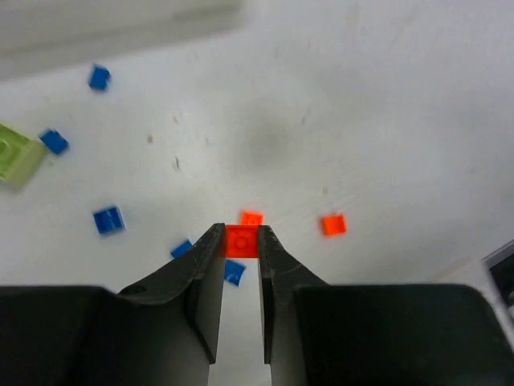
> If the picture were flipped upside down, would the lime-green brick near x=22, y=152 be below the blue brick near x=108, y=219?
Yes
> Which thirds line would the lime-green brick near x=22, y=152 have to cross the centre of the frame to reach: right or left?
Right
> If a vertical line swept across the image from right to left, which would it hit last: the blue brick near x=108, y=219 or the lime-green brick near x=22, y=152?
The lime-green brick
